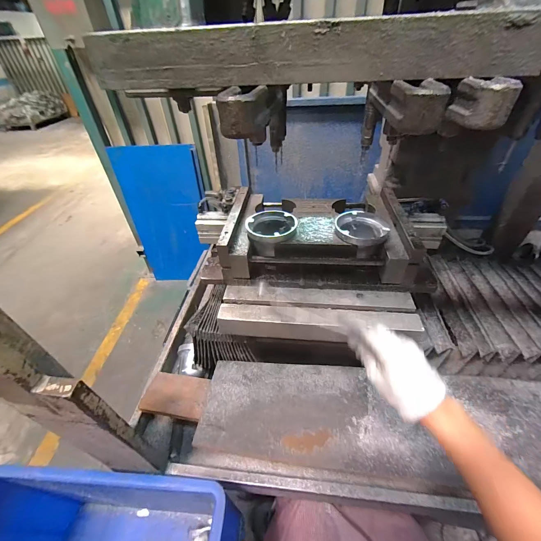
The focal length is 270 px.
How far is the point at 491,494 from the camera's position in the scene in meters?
0.258

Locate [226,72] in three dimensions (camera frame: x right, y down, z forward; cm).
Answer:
(-3.7, -16.6, 22.3)

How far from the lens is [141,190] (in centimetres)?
136.9

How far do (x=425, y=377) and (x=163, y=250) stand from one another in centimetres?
153.3

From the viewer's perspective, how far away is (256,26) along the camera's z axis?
0.201 m

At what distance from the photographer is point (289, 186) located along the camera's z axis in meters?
1.053

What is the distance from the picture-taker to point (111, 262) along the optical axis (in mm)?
1837

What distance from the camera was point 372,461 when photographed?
1.404ft

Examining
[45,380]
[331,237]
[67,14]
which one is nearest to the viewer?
[45,380]

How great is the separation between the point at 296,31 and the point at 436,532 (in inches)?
51.66

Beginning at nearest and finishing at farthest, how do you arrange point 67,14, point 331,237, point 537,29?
point 537,29, point 331,237, point 67,14

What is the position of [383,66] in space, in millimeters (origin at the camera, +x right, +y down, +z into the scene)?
(89, -160, 209)

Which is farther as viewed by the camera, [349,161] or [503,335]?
[349,161]

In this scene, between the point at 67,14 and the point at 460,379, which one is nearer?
the point at 460,379

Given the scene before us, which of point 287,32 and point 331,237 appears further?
point 331,237

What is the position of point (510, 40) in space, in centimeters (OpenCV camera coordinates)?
(17.2, -16.5, 19.1)

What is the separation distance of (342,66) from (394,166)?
0.525 metres

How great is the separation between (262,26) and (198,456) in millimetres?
669

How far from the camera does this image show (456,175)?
2.141 feet

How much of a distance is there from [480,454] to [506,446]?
0.253 m

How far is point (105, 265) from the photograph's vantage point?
1.811m

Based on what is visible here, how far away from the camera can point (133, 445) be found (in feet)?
1.227

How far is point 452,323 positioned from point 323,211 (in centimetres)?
34.3
